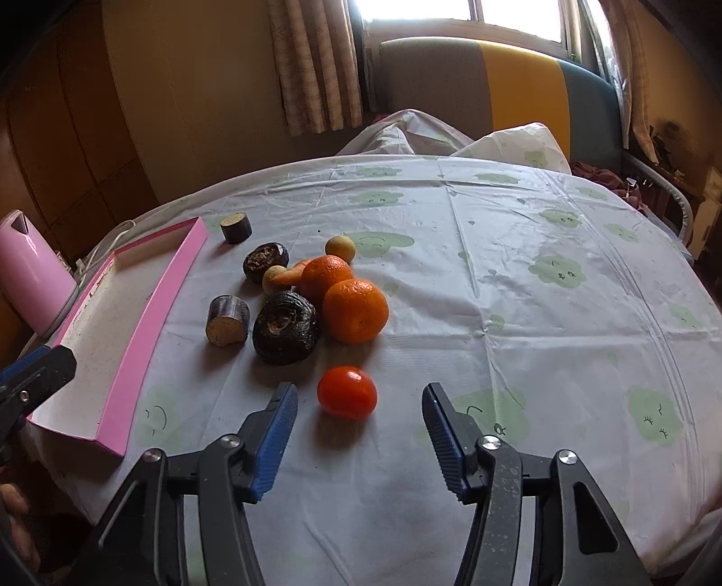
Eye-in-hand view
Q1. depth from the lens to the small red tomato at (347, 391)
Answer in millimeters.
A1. About 134 mm from the camera.

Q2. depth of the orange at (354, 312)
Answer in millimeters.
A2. About 161 mm from the camera.

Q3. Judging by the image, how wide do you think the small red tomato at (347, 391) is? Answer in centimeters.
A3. I'd say 3 cm.

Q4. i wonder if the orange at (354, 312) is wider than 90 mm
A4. No.

